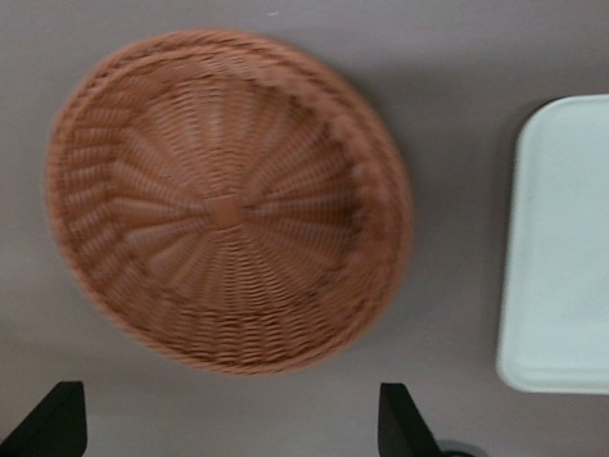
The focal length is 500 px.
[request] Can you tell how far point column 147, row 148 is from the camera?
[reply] 0.412 metres
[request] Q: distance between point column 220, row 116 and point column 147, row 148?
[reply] 0.072 metres
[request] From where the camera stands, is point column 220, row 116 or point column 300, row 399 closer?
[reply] Point column 220, row 116
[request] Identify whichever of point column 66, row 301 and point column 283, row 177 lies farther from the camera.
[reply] Point column 66, row 301
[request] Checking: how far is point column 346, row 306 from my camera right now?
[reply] 0.422 metres
